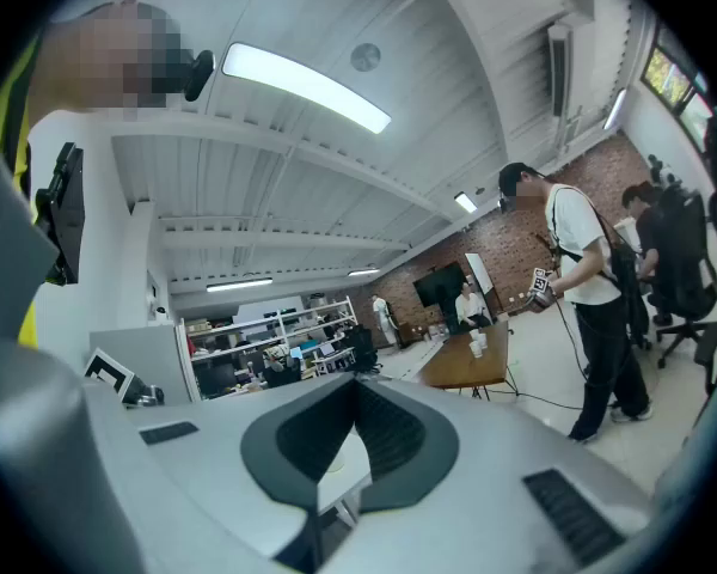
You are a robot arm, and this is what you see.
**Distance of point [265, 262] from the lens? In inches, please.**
Approximately 139.2 inches.

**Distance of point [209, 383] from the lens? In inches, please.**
Approximately 89.4 inches.

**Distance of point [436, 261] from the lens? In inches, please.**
Approximately 188.7 inches.

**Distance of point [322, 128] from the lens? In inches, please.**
Approximately 54.2 inches.

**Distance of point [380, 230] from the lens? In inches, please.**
Approximately 154.3 inches.

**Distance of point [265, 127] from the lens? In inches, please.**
Approximately 44.3 inches.

